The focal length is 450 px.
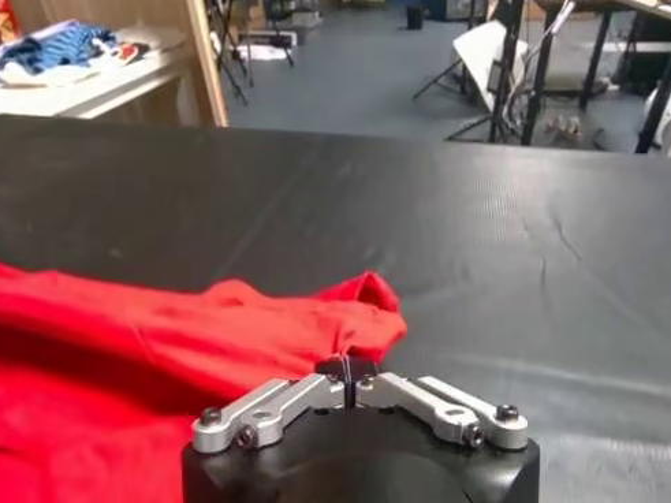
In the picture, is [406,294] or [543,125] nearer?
[406,294]

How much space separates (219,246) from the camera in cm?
39.8

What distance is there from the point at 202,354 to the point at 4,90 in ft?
3.07

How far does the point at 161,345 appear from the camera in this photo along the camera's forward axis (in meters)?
0.24

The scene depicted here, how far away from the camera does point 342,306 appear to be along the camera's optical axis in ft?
0.93

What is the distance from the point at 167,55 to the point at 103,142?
603mm

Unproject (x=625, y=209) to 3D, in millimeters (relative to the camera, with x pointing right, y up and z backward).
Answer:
(264, 38, -416)

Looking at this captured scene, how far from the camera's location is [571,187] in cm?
45.3

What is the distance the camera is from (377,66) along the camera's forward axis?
4102 mm

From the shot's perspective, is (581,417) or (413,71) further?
(413,71)

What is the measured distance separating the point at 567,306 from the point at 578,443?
0.11 meters

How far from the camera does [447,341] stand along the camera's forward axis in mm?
298

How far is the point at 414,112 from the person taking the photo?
3056 millimetres

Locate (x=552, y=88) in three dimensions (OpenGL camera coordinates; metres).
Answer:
(1.462, 1.099, -3.078)

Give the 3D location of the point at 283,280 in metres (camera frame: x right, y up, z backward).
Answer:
(-0.041, -0.023, -0.355)

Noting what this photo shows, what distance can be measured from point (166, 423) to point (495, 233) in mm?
298

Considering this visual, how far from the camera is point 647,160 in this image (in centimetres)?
49.1

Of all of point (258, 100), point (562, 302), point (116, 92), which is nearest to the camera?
point (562, 302)

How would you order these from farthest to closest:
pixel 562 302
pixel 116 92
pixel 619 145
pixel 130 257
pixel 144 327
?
pixel 619 145 → pixel 116 92 → pixel 130 257 → pixel 562 302 → pixel 144 327

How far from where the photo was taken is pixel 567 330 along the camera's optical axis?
30.2 centimetres

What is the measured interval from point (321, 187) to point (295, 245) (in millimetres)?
104

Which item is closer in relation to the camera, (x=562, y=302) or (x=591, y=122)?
(x=562, y=302)

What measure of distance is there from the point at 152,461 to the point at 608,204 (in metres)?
0.43
